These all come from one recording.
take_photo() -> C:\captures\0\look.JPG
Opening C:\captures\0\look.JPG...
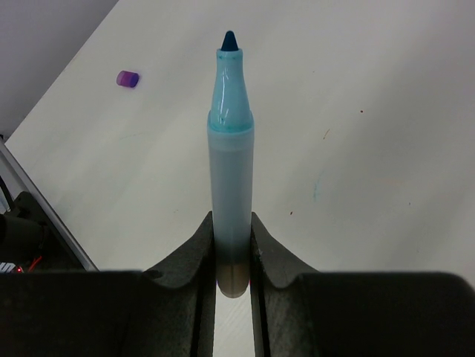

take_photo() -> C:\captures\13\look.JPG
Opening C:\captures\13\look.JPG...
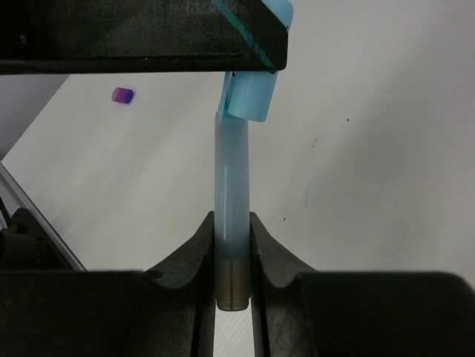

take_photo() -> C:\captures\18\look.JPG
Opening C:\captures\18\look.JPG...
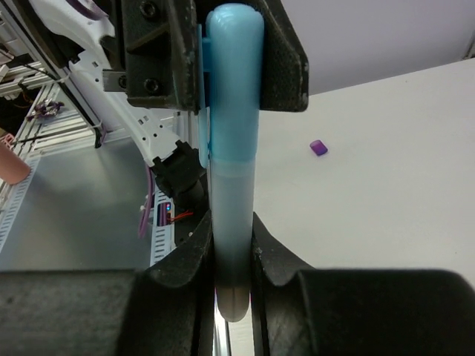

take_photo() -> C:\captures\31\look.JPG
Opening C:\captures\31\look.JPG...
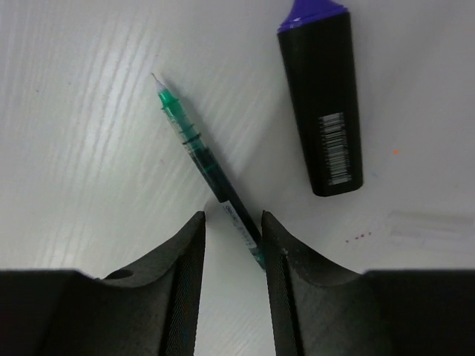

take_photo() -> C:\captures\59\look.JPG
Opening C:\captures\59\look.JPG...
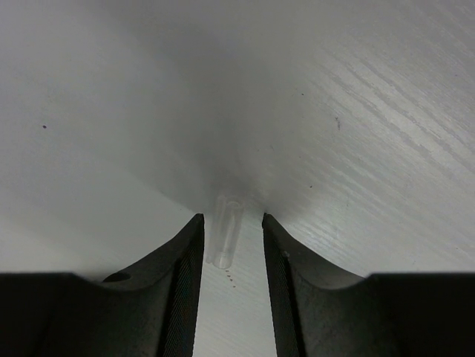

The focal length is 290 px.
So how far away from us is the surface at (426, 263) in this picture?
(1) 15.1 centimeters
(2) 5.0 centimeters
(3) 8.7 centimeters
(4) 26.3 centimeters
1
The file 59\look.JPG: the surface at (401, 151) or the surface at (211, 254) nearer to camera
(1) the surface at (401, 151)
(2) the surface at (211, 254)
1
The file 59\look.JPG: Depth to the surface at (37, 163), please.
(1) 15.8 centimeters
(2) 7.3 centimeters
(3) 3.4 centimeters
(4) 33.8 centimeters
1
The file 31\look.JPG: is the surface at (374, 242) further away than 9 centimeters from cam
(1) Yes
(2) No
1
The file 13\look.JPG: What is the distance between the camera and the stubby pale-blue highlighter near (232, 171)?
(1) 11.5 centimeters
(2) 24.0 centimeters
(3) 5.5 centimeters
1
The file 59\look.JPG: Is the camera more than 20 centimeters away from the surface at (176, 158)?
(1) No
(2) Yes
1
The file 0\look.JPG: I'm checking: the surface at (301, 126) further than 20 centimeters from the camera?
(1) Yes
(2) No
1
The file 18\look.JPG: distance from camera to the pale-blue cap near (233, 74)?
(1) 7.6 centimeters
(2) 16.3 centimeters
1
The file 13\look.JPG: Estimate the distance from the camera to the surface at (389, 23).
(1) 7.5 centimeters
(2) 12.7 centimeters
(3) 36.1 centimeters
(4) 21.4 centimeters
3
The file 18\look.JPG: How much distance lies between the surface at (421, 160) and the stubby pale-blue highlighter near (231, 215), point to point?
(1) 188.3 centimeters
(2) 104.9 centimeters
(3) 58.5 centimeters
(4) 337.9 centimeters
3
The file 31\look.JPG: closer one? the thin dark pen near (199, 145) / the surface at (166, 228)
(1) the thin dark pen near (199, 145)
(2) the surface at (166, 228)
1
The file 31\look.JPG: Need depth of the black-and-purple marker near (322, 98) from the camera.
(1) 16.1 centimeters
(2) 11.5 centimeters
2
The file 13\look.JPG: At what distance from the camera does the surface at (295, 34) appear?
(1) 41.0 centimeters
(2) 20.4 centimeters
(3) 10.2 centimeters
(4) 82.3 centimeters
1
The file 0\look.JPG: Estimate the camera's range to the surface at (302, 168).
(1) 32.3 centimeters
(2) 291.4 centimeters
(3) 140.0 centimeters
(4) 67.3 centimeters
1
